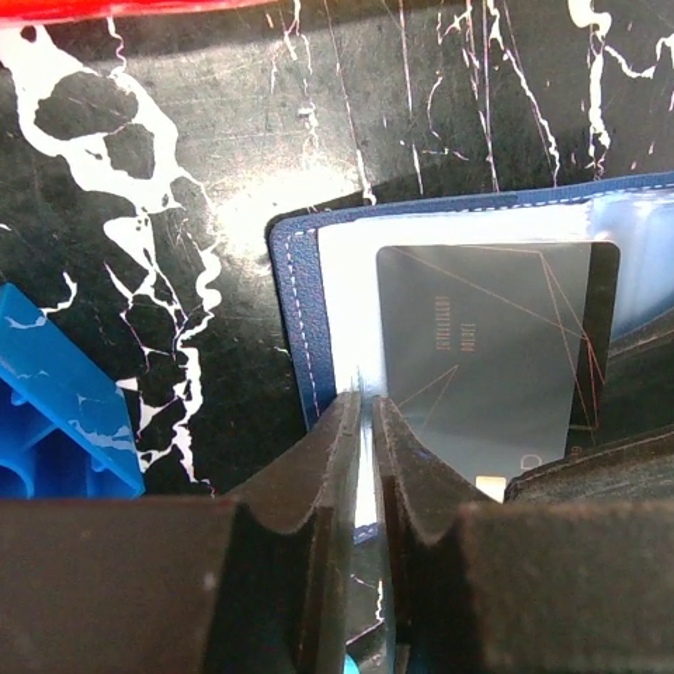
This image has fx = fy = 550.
Query: Please work out how wide the black card is.
Result: around 55 mm
Query: Please report the distance between the lens and the black card.
Result: around 140 mm
Query: How far is the blue toy brick at pixel (51,413) from where the picture was taken?
Result: around 77 mm
